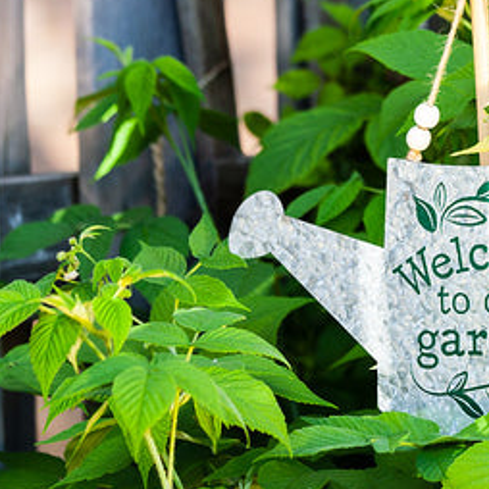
Query: distance from camera to the watering can spout at (318, 264)?
Result: 4.4 feet
Query: Let me know the depth of pixel (291, 233).
Result: 4.4 feet
Query: How far into the scene is the metal watering can sign at (472, 287), counting from the camera?
Result: 4.3 feet
Query: In this image, is pixel (386, 339) over 11 feet away from the camera? Reply YES or NO.
Result: NO
Query: Give me the depth of pixel (434, 293).
Result: 4.3 feet
